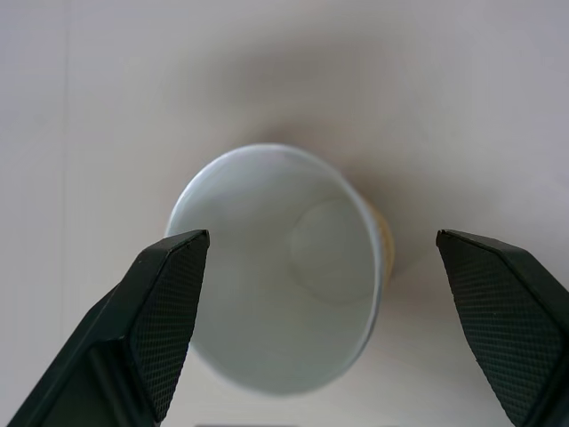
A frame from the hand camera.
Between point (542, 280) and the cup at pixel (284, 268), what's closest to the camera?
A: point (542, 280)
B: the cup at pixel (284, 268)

A: point (542, 280)

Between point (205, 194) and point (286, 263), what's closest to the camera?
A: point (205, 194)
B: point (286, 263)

A: point (205, 194)

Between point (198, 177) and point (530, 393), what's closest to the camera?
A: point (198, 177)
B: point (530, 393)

B: point (530, 393)

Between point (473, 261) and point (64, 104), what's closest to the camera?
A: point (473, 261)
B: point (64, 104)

A: point (473, 261)

